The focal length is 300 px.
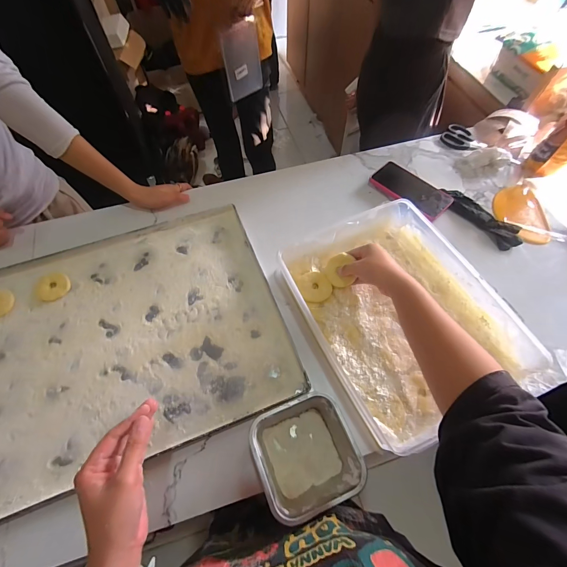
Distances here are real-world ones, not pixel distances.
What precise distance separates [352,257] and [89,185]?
0.743 m

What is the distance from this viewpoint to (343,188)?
0.676 metres

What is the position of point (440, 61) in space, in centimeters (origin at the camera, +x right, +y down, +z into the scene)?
(36.1, -51.1, 69.9)

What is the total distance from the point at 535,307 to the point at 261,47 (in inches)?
44.74

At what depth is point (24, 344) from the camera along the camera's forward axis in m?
0.503

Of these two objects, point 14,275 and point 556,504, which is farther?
point 14,275

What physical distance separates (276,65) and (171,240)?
2041mm

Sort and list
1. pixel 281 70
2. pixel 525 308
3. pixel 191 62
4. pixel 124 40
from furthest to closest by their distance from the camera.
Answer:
pixel 281 70, pixel 124 40, pixel 191 62, pixel 525 308

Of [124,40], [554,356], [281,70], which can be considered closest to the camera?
[554,356]

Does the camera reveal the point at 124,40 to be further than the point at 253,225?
Yes

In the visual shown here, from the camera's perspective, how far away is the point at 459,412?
12.27 inches

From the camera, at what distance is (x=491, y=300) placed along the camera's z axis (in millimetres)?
479

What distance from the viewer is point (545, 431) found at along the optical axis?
10.24 inches

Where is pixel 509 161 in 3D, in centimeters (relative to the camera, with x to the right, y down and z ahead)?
(51.8, -27.8, 69.4)

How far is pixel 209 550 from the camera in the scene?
365 millimetres

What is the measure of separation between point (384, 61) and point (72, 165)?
0.757m

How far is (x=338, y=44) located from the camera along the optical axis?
1.645 meters

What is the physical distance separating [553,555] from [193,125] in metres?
1.954

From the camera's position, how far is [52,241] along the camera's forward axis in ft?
2.012

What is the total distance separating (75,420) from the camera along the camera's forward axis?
17.47 inches

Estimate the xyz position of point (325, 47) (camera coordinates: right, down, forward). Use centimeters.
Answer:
(23.8, -134.8, 173.5)

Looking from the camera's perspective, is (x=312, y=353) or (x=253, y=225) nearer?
(x=312, y=353)

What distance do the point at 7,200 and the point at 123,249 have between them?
1.086 feet
